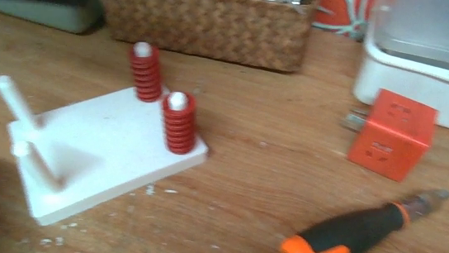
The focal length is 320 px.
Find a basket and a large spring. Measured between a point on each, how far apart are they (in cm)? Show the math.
Basket: pixel (217, 24), depth ≈ 37.1 cm
Large spring: pixel (145, 72), depth ≈ 31.5 cm
Offset across the image ≈ 10.0 cm
Depth offset = 37.1 - 31.5 = 5.6 cm
Distance = √(offset across the image² + depth offset²) = √(10.0² + 5.6²) = 11.5 cm
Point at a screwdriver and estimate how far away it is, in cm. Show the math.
Pixel: (342, 237)
Edges: (357, 211), (374, 245)
Span in pixels = √((374 - 357)² + (245 - 211)²) = 38 px
Real span ≈ 3.0 cm
Depth = focal length × real span / span in pixels = 320 × 3.0 / 38 = 25.3 cm
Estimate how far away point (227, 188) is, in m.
0.31
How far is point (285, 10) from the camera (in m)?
0.34
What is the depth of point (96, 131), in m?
0.32
